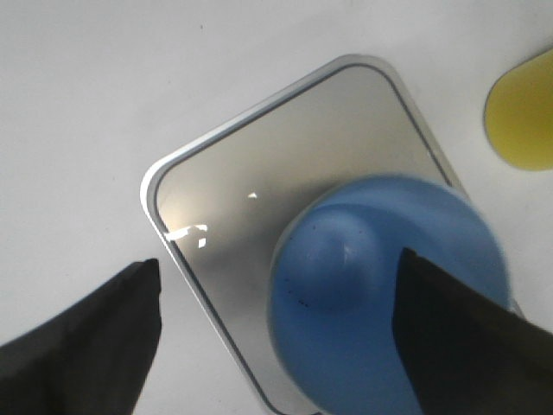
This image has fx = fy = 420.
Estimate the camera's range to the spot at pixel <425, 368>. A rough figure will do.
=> ~0.10 meters
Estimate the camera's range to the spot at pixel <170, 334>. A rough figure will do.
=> ~0.22 meters
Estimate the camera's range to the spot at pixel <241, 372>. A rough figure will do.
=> ~0.22 meters
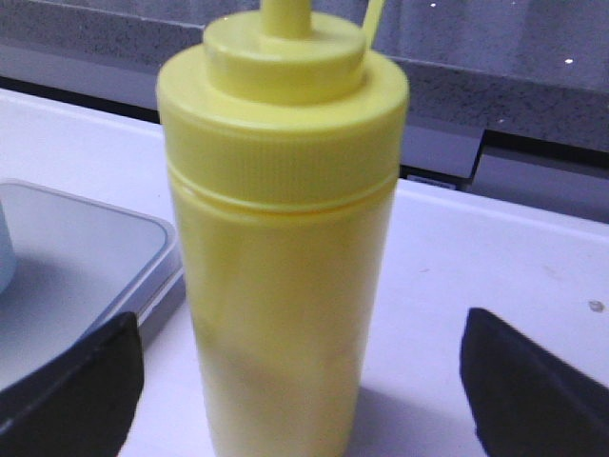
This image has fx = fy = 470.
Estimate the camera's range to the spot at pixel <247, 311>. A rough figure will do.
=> ~0.12 meters
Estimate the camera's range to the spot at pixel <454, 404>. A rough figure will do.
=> ~0.23 meters
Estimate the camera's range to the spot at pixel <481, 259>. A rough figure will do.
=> ~0.31 meters
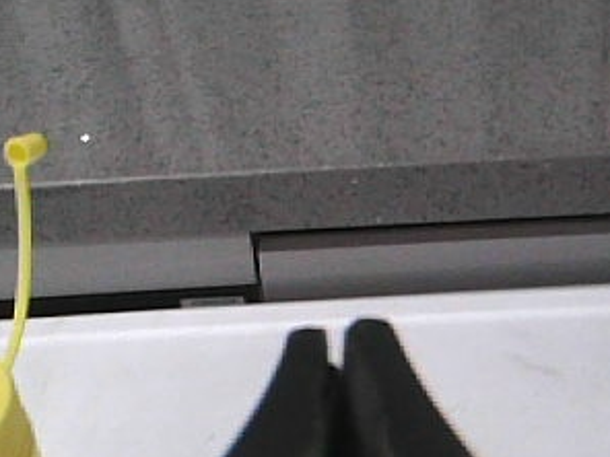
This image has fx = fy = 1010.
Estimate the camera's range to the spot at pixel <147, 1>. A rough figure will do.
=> ~0.77 meters
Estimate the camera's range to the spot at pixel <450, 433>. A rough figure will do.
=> ~0.09 meters
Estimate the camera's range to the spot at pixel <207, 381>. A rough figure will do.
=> ~0.56 meters
